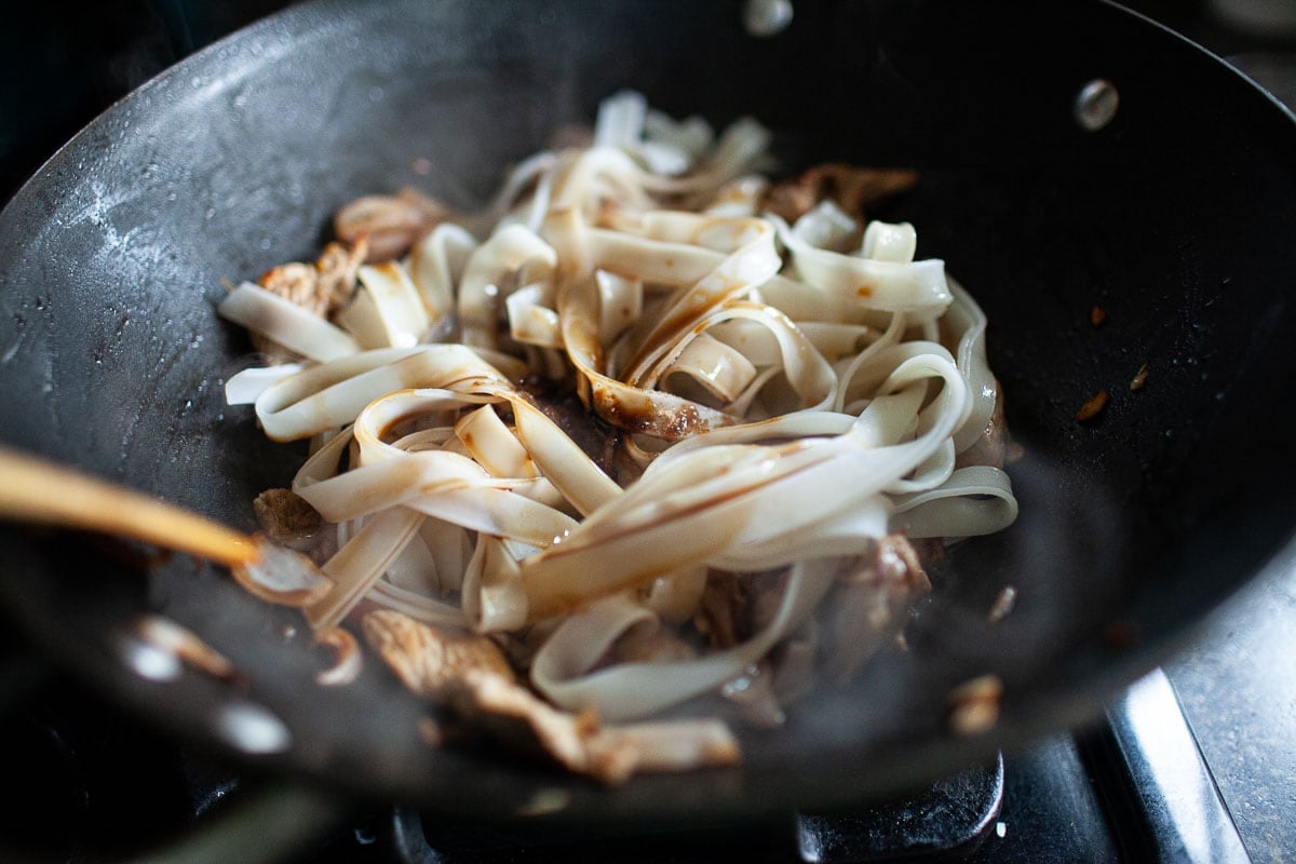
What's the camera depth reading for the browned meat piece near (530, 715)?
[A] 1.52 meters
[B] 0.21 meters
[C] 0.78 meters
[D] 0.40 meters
B
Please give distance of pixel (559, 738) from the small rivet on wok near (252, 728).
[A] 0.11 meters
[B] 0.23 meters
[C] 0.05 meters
C
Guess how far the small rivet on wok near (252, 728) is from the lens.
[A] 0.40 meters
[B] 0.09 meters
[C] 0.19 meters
C
